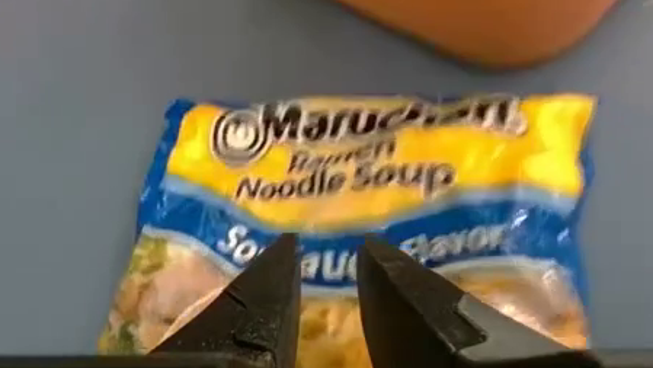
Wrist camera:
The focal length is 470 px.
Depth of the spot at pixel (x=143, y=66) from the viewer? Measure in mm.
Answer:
Depth: 214 mm.
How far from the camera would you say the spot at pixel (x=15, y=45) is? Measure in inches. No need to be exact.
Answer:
Looks like 10 in.
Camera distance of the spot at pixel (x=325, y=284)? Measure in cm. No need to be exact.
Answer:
It's about 12 cm away.
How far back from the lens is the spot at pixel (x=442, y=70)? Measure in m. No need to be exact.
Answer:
It's about 0.17 m away.
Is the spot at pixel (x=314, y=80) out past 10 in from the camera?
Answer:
No.
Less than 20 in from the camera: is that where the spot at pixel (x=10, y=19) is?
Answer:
Yes.
